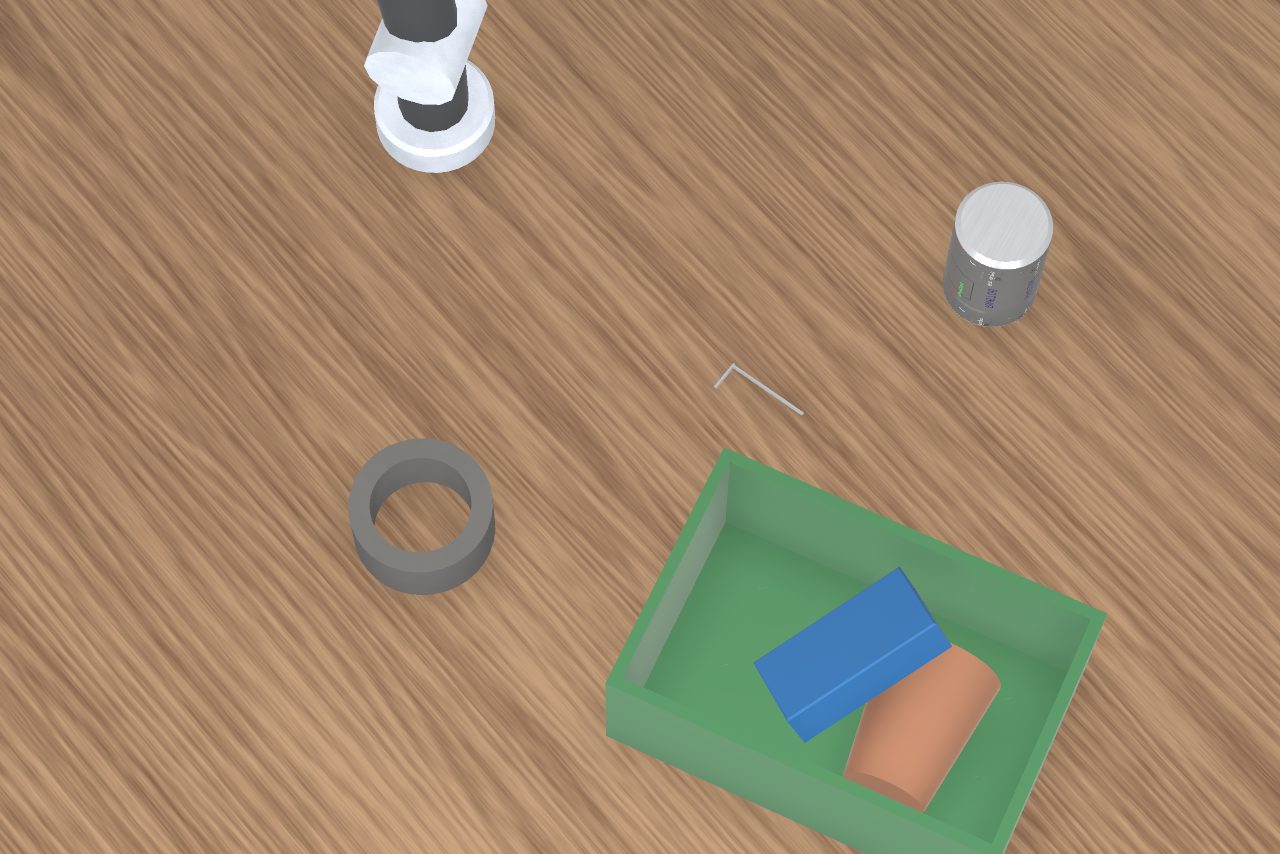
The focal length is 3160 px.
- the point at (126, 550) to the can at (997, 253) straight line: 2 feet.
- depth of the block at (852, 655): 7 feet.
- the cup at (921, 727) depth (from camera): 7 feet.
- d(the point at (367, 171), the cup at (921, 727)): 2 feet.
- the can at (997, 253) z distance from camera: 8 feet.
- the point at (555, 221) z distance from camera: 8 feet.
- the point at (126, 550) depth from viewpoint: 8 feet.
